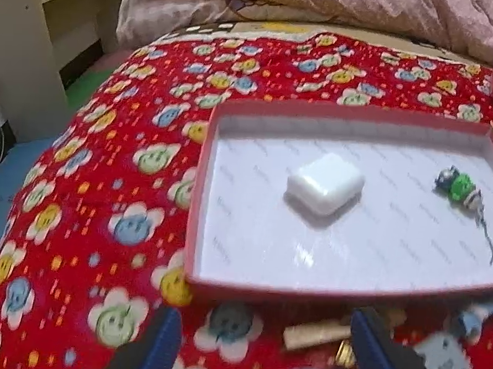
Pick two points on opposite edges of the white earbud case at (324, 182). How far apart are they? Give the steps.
Real size ≈ 3.9 cm
Edge pixels: (310, 163), (341, 206)
Size in pixels = sqrt((341 - 310)^2 + (206 - 163)^2) = 53 px
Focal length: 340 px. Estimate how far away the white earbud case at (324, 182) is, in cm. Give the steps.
Distance from the camera = focal length * real size / size in pixels = 340 * 3.9 / 53 = 25.0 cm
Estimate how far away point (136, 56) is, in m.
0.497
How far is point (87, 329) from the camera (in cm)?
18.9
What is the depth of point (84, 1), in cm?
143.0
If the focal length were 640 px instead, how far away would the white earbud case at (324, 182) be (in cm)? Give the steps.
Distance from the camera = focal length * real size / size in pixels = 640 * 3.9 / 53 = 47.1 cm
